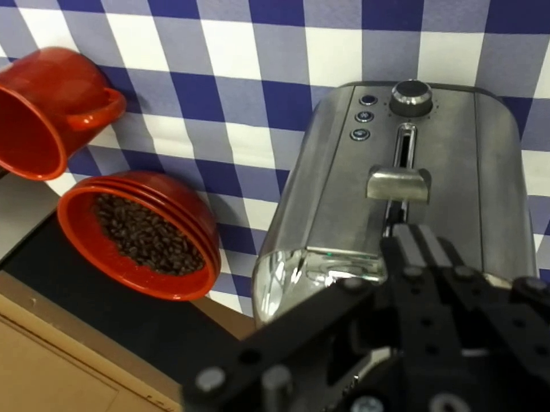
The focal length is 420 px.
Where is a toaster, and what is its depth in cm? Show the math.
Location: (411, 156)
Edge pixels: (277, 209), (521, 166)
Size in pixels = √((521 − 277)² + (209 − 166)²) = 248 px
True size ≈ 14.2 cm
Distance = focal length × true size ÷ size in pixels = 420 × 14.2 ÷ 248 = 24.0 cm
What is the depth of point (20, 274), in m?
0.726
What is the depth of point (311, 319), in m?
0.104
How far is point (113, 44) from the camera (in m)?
0.345
